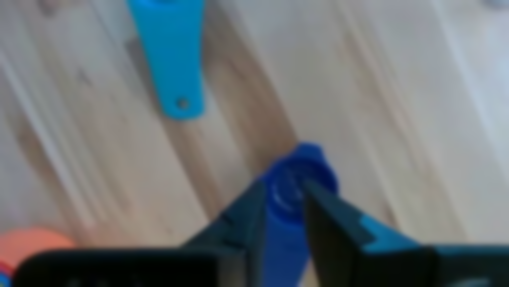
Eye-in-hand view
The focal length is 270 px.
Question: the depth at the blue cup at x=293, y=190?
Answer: about 19.8 centimeters

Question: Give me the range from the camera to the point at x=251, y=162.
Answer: about 20.5 centimeters

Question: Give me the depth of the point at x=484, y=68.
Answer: about 20.0 centimeters

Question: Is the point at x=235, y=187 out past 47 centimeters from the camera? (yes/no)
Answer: no

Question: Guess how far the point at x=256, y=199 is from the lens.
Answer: about 8.4 centimeters

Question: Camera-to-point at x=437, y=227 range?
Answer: about 20.6 centimeters

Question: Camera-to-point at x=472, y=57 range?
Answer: about 20.0 centimeters

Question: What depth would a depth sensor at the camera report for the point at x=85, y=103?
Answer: about 20.3 centimeters

